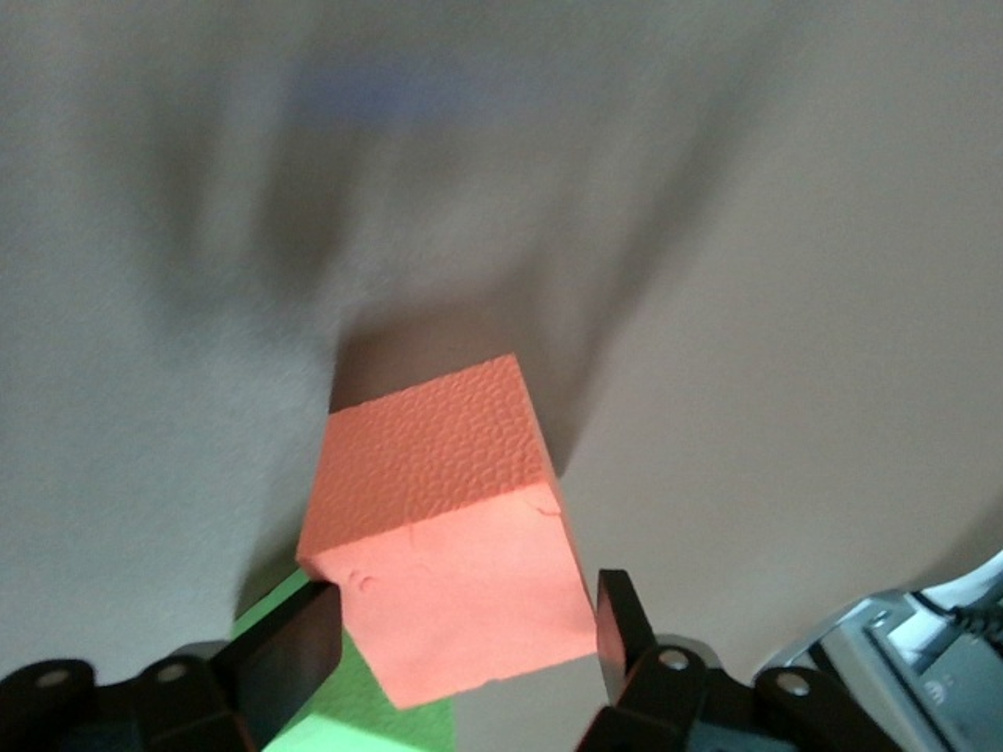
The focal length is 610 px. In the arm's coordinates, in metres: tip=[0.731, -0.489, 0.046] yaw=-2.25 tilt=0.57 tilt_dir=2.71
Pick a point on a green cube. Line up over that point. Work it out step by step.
Green cube: pixel (367, 705)
Spot straight below the gripper: (468, 612)
Offset right in the image ≈ -0.033 m
Offset up in the image ≈ -0.031 m
Image right, in the arm's axes = (cos(yaw), sin(yaw)) = (cos(-2.25), sin(-2.25)) = (-0.628, -0.778)
Image up, in the arm's axes = (-sin(yaw), cos(yaw)) = (0.778, -0.628)
Move = offset right × image right + offset up × image up = -0.033 × (-0.628, -0.778) + (-0.031) × (0.778, -0.628) = (-0.003, 0.045) m
Goal = tip + move = (0.731, -0.489) + (-0.003, 0.045) = (0.728, -0.444) m
Length of the move = √((-0.003)² + 0.045²) = 0.045 m
Lined up already (within 0.02 m)? 0.045 ≥ 0.02, so no
